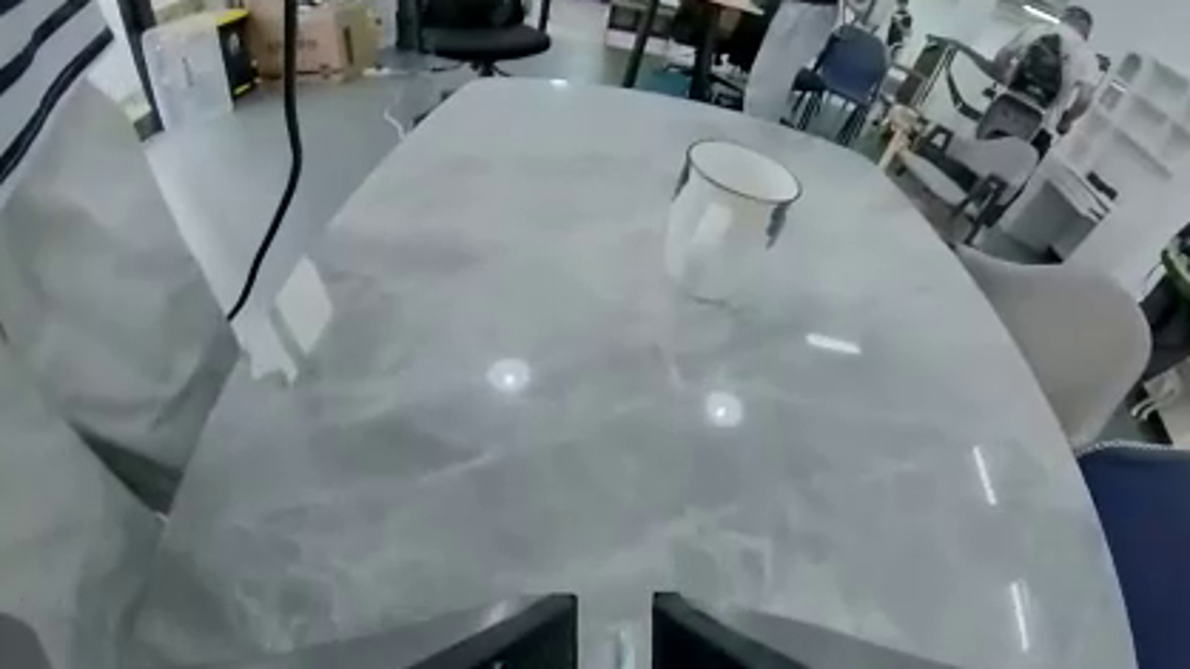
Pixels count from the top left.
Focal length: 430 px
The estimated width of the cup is 66 millimeters.
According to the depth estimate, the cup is 226 millimeters from the camera.
